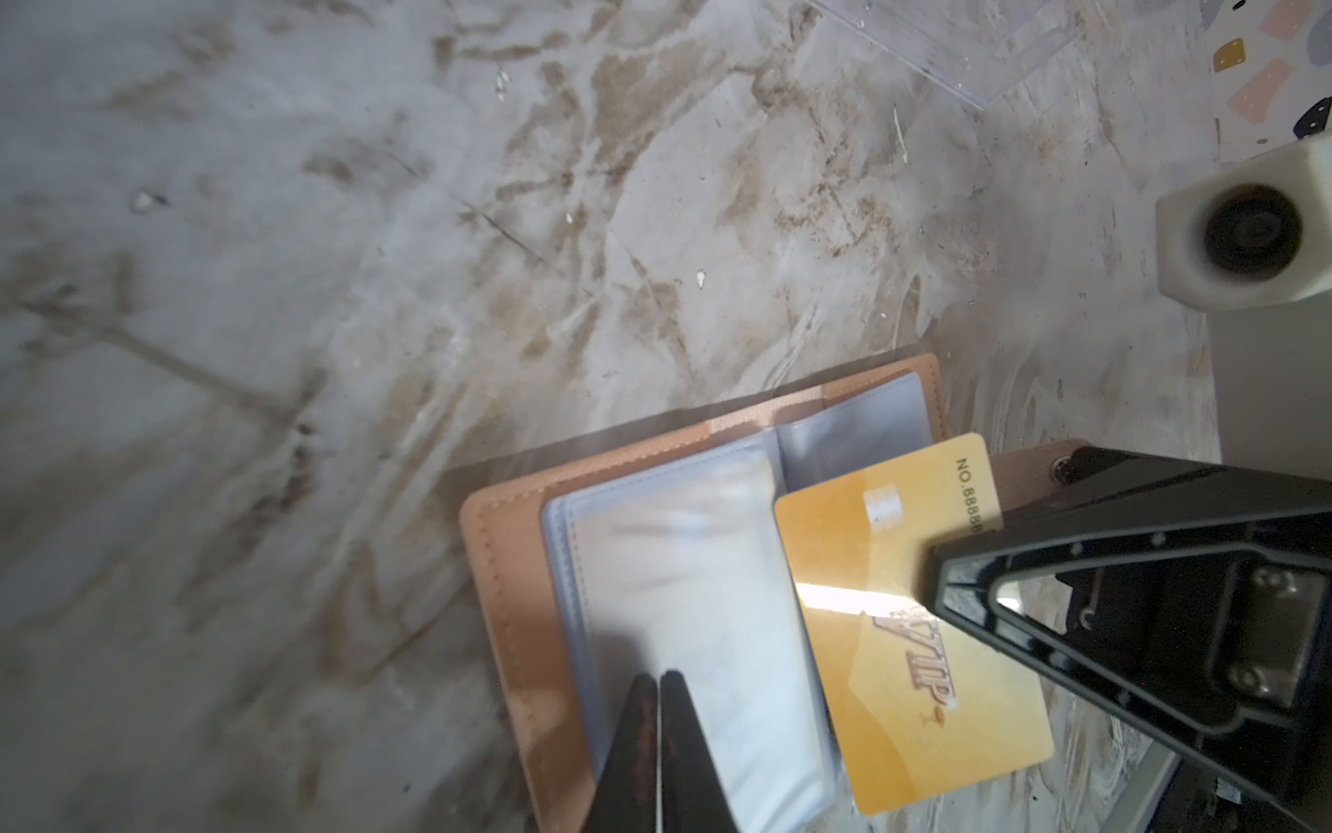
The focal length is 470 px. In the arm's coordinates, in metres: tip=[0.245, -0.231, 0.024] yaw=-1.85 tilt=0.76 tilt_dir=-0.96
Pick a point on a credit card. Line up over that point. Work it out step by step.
Credit card: pixel (893, 650)
Spot straight below the gripper: (627, 674)
Gap right in the image ≈ 0.064 m
Gap up in the image ≈ 0.001 m
Image right, in the arm's axes = (cos(yaw), sin(yaw)) = (cos(-1.85), sin(-1.85)) = (-0.276, -0.961)
Image up, in the arm's axes = (-sin(yaw), cos(yaw)) = (0.961, -0.276)
Move = gap right × image right + gap up × image up = 0.064 × (-0.276, -0.961) + 0.001 × (0.961, -0.276) = (-0.017, -0.062) m
New position = tip + move = (0.245, -0.231) + (-0.017, -0.062) = (0.228, -0.293) m
Length of the move = √((-0.017)² + (-0.062)²) = 0.064 m
Lined up before the move (within 0.02 m)? 0.064 ≥ 0.02, so no
